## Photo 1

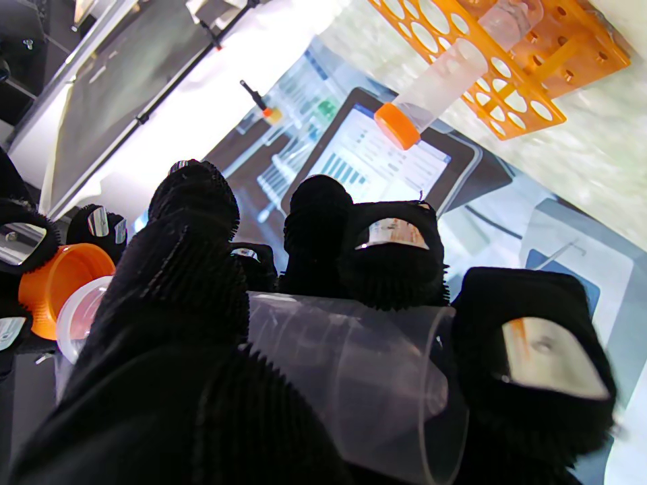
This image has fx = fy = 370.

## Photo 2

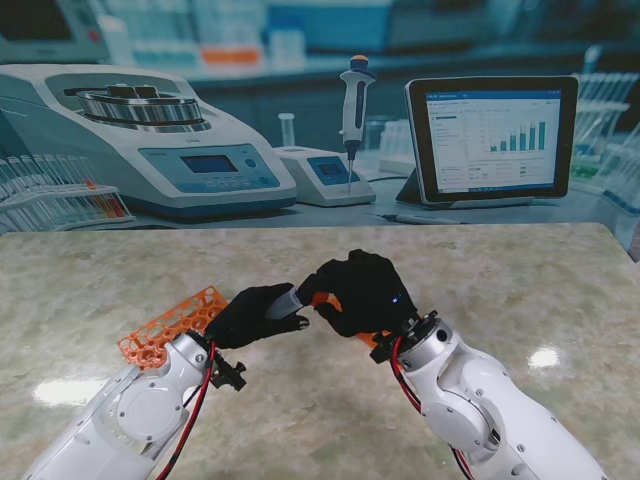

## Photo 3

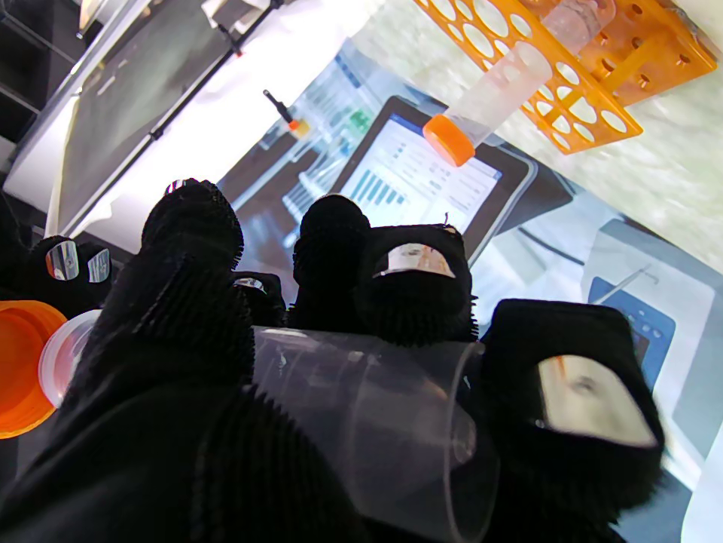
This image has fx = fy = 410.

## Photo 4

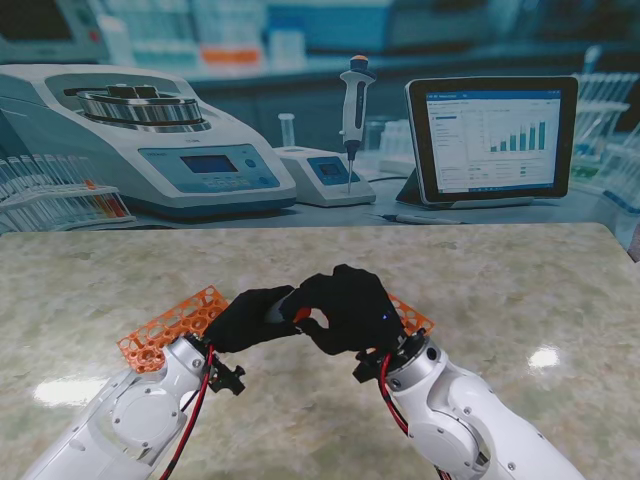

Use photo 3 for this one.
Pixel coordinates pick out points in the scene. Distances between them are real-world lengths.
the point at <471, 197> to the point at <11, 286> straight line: 72 cm
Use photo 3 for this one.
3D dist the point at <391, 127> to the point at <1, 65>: 388 cm
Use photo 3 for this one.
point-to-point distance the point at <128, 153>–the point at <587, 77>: 150 cm
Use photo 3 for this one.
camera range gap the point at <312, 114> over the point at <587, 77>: 82 cm
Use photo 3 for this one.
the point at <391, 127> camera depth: 94 cm
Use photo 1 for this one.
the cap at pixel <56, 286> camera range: 12 cm
